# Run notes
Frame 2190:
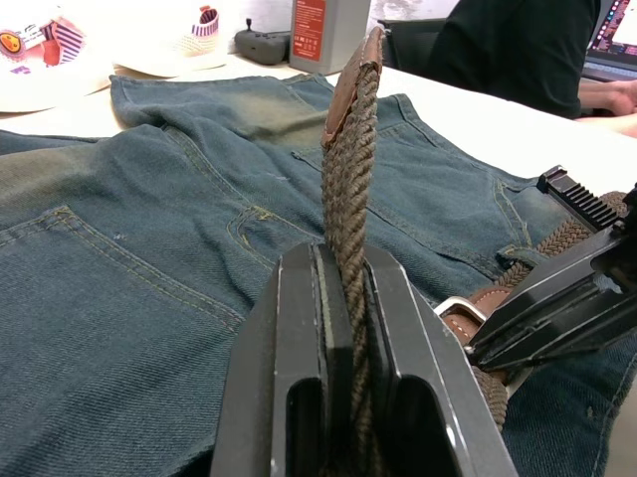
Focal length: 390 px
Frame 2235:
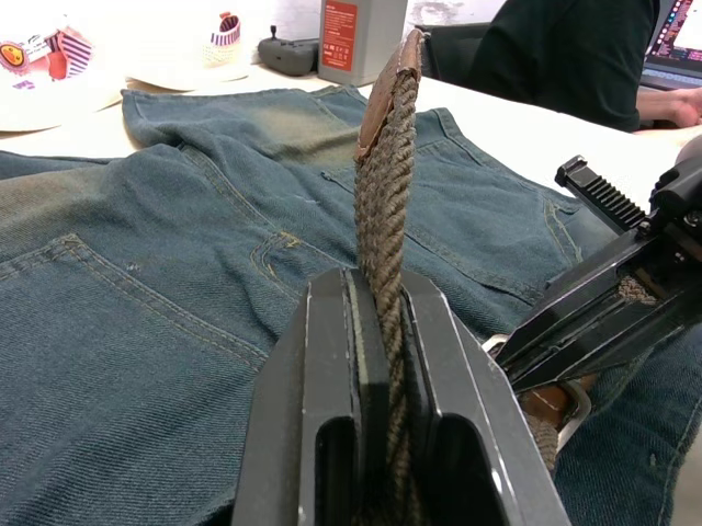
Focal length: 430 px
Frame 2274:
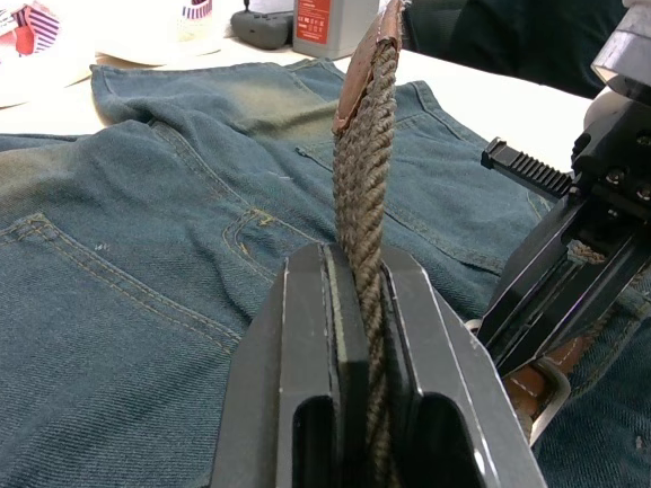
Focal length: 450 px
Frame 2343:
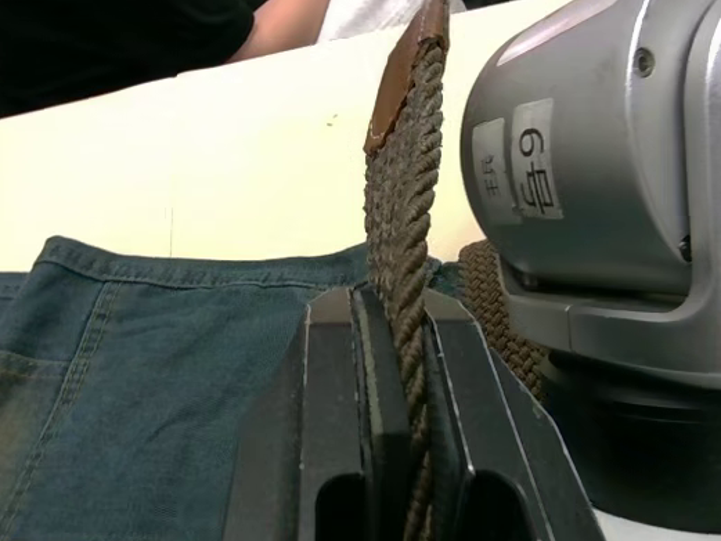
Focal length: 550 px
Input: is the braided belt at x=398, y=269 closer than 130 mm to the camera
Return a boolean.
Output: True
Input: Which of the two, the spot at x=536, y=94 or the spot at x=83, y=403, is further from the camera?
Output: The spot at x=83, y=403.
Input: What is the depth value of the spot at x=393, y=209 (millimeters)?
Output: 90 mm.
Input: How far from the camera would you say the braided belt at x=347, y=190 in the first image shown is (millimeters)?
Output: 77 mm.
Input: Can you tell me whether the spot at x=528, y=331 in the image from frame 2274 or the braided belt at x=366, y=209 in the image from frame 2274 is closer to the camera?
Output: The braided belt at x=366, y=209 in the image from frame 2274.
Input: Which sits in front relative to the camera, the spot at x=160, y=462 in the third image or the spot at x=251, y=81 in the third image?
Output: The spot at x=160, y=462 in the third image.
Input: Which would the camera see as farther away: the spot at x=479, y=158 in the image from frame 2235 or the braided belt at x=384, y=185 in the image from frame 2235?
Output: The spot at x=479, y=158 in the image from frame 2235.
